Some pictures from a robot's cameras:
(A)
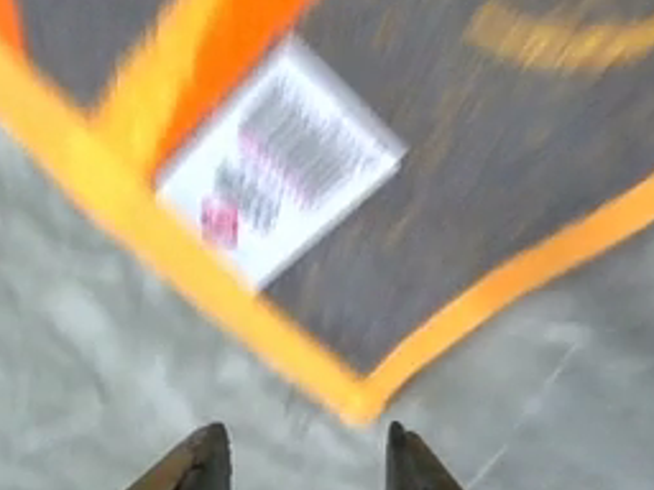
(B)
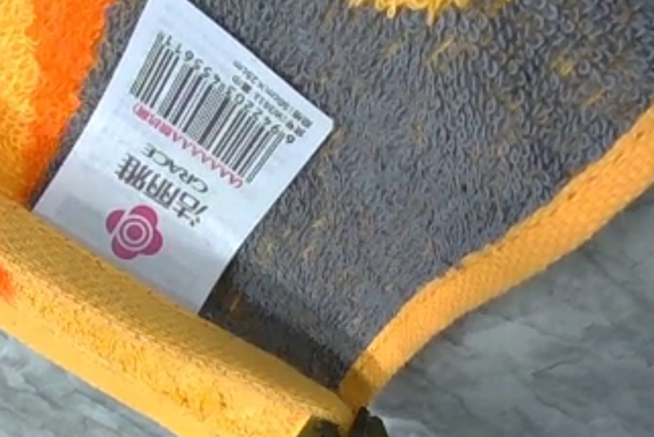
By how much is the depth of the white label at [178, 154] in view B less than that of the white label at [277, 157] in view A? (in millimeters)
79 mm
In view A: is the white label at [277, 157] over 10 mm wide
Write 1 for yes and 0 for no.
1
